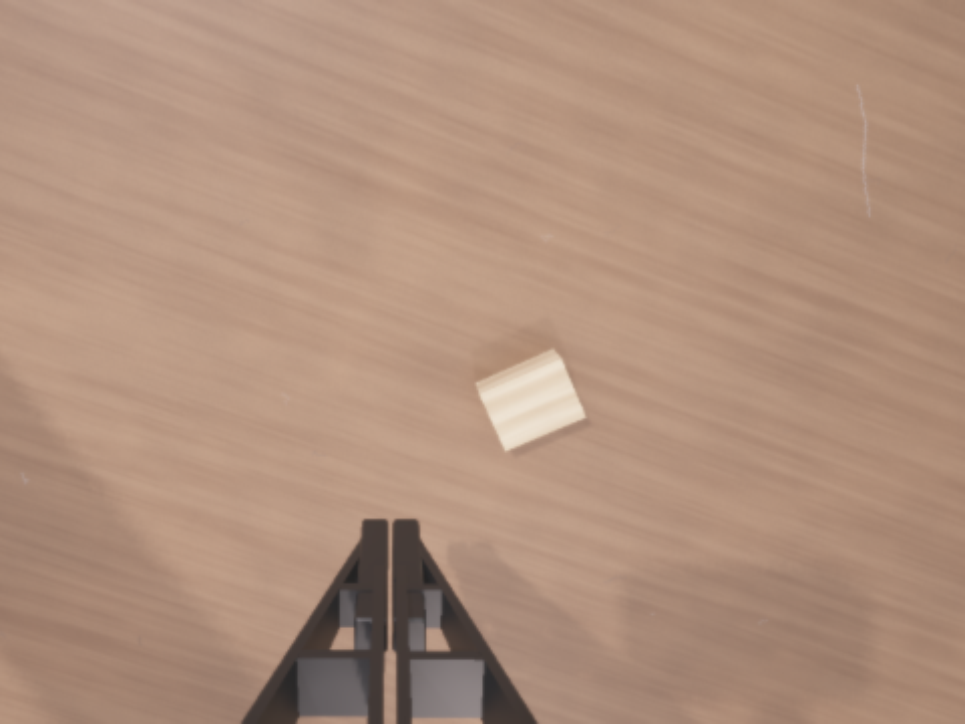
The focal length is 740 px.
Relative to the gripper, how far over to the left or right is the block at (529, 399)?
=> 41 millimetres to the right
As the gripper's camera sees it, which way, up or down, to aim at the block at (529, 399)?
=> Up
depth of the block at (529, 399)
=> 221 millimetres
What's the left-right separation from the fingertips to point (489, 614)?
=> 34 millimetres to the right
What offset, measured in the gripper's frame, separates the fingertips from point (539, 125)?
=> 42 millimetres to the right, 95 millimetres up, 61 millimetres forward
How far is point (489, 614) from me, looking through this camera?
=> 254 millimetres
